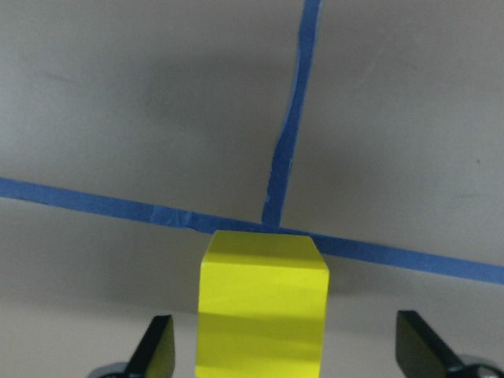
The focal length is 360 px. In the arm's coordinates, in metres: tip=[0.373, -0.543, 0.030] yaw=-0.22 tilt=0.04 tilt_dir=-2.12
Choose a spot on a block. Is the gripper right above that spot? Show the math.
Block: at (264, 308)
Where the gripper would land: (282, 321)
Offset right in the image ≈ -0.008 m
Offset up in the image ≈ 0.013 m
Image right, in the arm's axes = (cos(yaw), sin(yaw)) = (cos(-0.22), sin(-0.22)) = (0.976, -0.218)
Image up, in the arm's axes = (-sin(yaw), cos(yaw)) = (0.218, 0.976)
Move = offset right * image right + offset up * image up = -0.008 * (0.976, -0.218) + 0.013 * (0.218, 0.976) = (-0.005, 0.014) m
Goal = tip + move = (0.373, -0.543) + (-0.005, 0.014) = (0.368, -0.529) m
Distance to move = sqrt((-0.005)^2 + 0.014^2) = 0.015 m
Lined up (within 0.02 m)? 0.015 < 0.02, so yes
